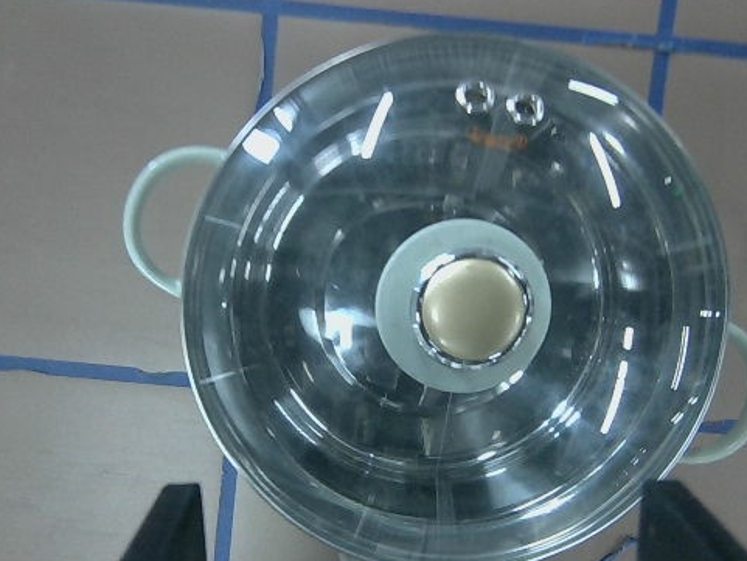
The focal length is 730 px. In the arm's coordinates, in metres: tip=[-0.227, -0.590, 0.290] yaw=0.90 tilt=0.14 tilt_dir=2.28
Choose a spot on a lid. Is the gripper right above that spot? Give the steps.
Lid: at (455, 266)
Where the gripper would land: (384, 356)
Error right in the image ≈ 0.022 m
Error up in the image ≈ 0.053 m
Image right, in the arm's axes = (cos(yaw), sin(yaw)) = (cos(0.90), sin(0.90)) = (0.622, 0.783)
Image up, in the arm's axes = (-sin(yaw), cos(yaw)) = (-0.783, 0.622)
Move = error right × image right + error up × image up = 0.022 × (0.622, 0.783) + 0.053 × (-0.783, 0.622) = (-0.028, 0.050) m
Target = tip + move = (-0.227, -0.590) + (-0.028, 0.050) = (-0.255, -0.540) m
Length of the move = √((-0.028)² + 0.050²) = 0.057 m
Lined up (within 0.02 m)? 0.057 ≥ 0.02, so no
